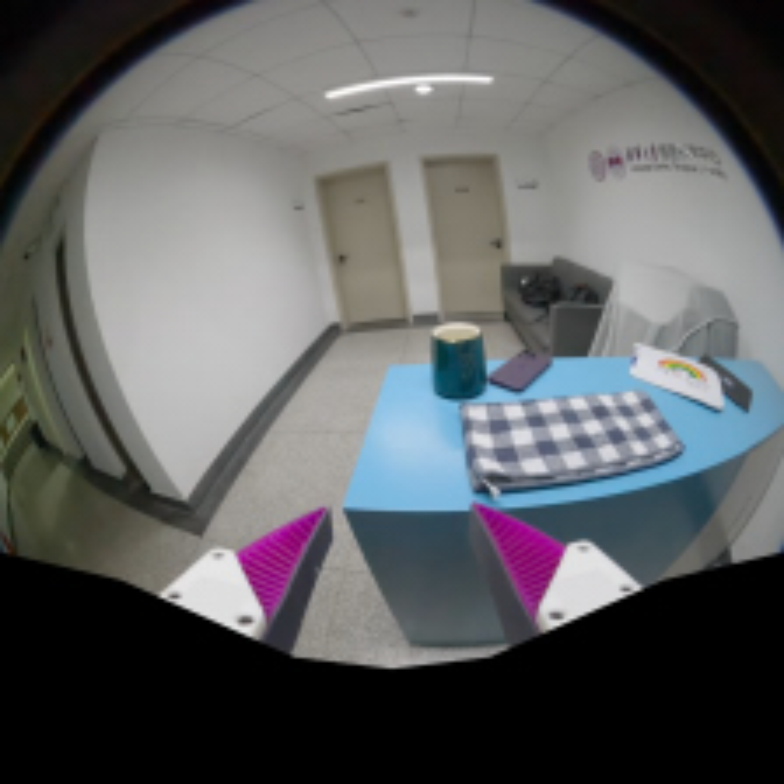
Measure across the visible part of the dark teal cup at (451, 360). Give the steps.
True size ≈ 9.6 cm
Endpoints: (432, 360), (484, 360)
Apparent size = 484 − 432 = 52 px
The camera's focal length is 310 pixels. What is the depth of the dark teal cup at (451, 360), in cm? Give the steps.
Distance from the camera = focal length × true size / apparent size = 310 × 9.6 / 52 = 57.2 cm
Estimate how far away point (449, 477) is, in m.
0.402
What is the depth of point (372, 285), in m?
3.860
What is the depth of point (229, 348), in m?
2.041
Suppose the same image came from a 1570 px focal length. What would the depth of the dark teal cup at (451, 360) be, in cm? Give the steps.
Distance from the camera = focal length × true size / apparent size = 1570 × 9.6 / 52 = 289.8 cm
